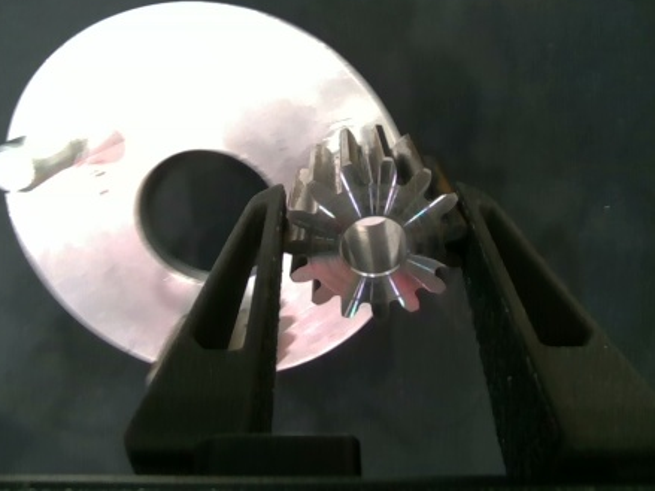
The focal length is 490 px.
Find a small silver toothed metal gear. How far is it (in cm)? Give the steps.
Location: (364, 242)
Edges: (290, 221), (440, 221)
Apparent size = 440 - 290 = 150 px
True size ~ 3.3 cm
Depth = focal length * true size / apparent size = 490 * 3.3 / 150 = 10.8 cm
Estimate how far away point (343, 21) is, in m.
0.15
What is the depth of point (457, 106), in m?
0.15
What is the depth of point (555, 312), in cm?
8.4
